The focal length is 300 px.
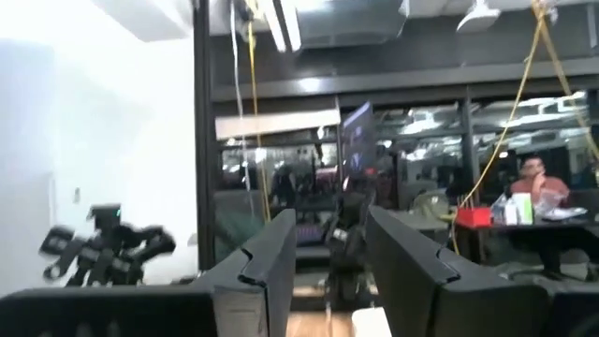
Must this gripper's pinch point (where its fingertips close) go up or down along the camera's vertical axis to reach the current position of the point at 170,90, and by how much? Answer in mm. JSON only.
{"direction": "up", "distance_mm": 718}

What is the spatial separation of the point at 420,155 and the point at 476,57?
1089mm

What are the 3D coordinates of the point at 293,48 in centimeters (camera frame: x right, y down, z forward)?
(-11.7, -118.7, 300.4)

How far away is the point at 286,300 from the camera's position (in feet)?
0.280

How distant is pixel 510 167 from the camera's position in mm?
2935

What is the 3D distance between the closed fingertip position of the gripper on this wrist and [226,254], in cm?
73.2

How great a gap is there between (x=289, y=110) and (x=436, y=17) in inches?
67.73

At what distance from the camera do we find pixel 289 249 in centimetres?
8.6

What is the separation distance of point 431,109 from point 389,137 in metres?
0.495

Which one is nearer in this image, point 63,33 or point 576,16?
point 63,33

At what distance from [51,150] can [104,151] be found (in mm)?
349

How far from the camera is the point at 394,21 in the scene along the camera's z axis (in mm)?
2659

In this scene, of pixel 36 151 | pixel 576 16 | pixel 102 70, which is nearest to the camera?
pixel 36 151

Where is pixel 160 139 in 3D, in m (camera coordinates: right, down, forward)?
(-1.295, -0.260, 2.707)

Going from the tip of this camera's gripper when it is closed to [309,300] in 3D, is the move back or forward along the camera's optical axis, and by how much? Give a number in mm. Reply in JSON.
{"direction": "forward", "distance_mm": 672}

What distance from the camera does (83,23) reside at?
2.518 m

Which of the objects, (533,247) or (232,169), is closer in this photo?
(533,247)

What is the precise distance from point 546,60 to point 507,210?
5.372 ft

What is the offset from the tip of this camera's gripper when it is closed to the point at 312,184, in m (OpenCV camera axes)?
(0.062, 0.158, 3.095)

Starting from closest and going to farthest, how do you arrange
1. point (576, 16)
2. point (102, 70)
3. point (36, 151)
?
point (36, 151) → point (102, 70) → point (576, 16)

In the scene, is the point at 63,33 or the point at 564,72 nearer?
the point at 63,33

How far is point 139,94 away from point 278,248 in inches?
120.02

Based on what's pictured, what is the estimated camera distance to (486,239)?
2.621 meters

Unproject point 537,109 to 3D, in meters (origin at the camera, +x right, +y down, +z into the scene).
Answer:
(2.273, -0.568, 2.944)

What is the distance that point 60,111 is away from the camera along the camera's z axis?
2.418 metres

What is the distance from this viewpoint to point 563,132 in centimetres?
290.0

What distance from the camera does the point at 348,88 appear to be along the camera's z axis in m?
3.068
